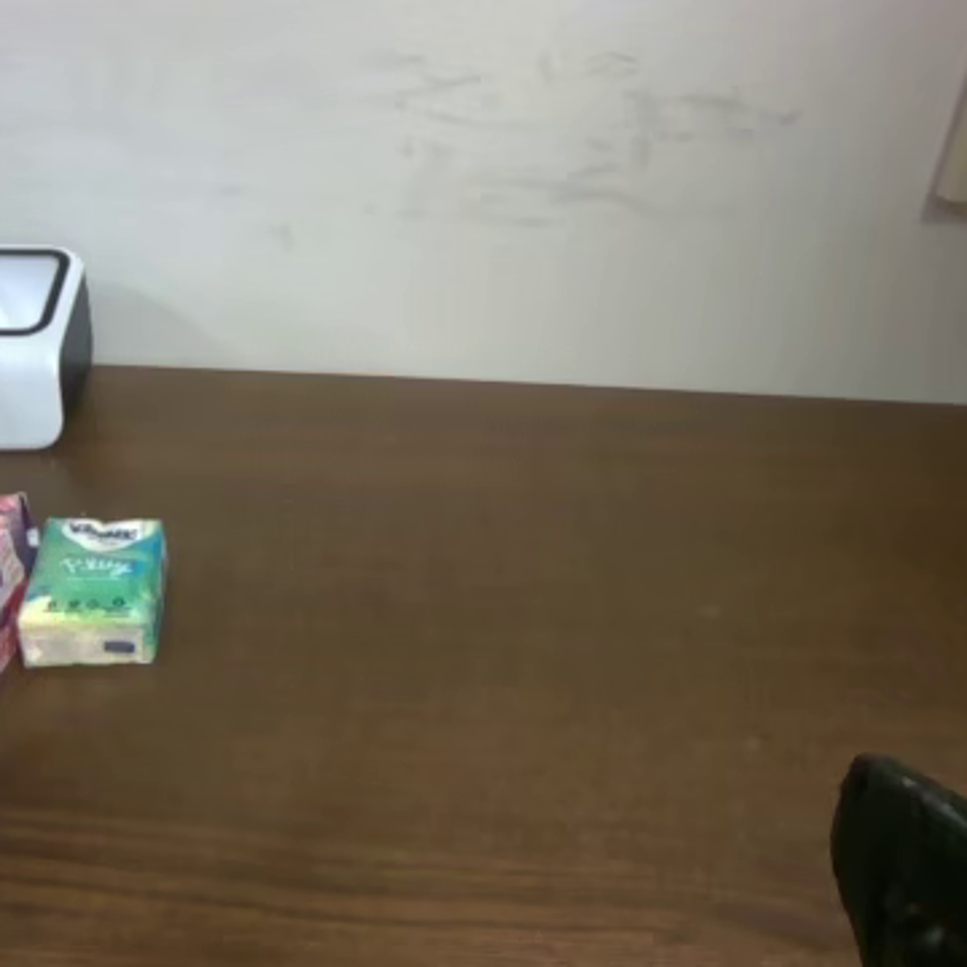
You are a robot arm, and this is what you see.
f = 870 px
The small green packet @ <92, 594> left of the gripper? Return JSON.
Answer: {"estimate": true}
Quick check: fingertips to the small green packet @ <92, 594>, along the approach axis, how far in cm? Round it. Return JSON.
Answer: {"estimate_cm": 23}
